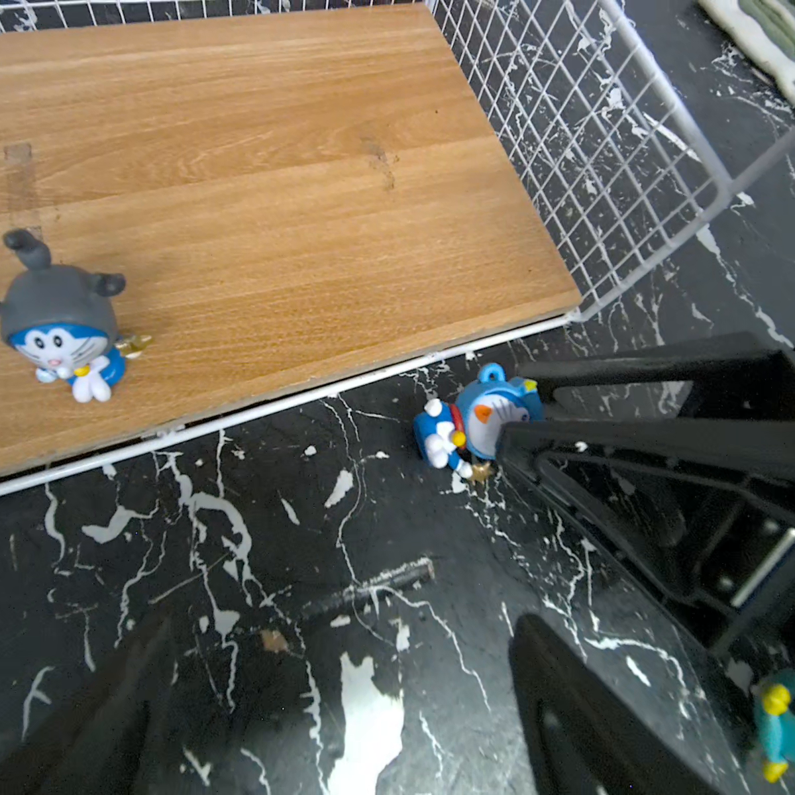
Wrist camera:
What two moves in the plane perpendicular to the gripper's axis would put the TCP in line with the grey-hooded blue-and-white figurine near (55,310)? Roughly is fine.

Left by 0.08 m; up by 0.05 m.

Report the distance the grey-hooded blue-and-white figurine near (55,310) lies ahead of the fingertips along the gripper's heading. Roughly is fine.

~0.05 m.

